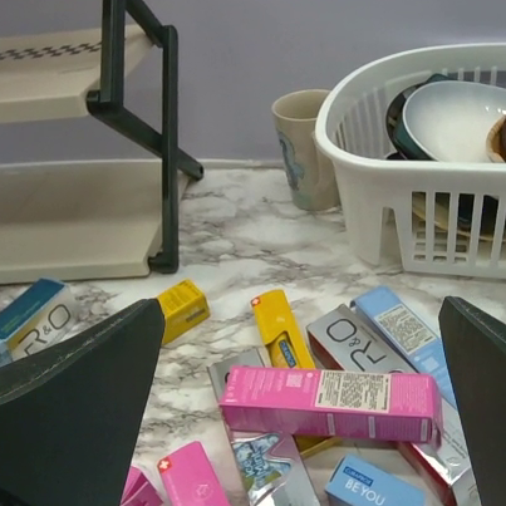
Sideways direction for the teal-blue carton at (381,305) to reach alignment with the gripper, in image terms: left.
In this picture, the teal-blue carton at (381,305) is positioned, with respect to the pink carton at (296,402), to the right.
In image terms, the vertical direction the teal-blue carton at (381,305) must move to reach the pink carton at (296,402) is down.
